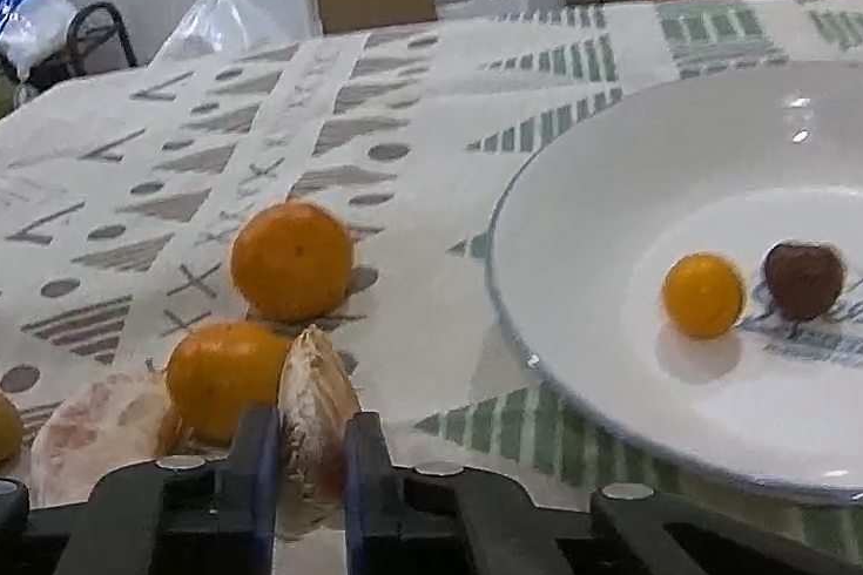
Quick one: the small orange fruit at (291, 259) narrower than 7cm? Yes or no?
yes

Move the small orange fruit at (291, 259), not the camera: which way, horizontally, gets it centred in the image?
right

